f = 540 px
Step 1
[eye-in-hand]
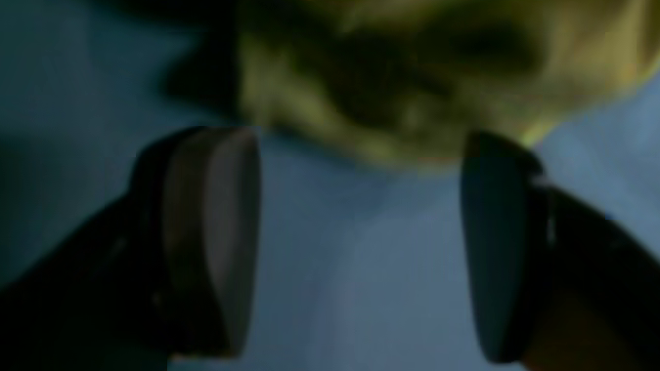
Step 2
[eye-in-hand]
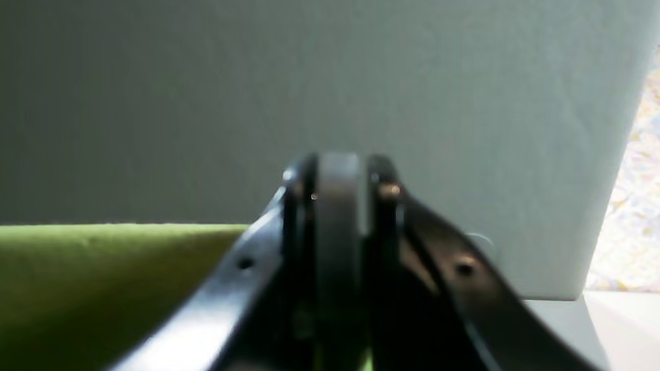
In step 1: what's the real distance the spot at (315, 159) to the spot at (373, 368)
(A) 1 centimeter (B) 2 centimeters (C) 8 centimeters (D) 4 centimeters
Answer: C
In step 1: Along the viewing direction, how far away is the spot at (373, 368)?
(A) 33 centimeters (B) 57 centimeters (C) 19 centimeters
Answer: C
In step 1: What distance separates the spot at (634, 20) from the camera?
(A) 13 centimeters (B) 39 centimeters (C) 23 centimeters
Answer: A
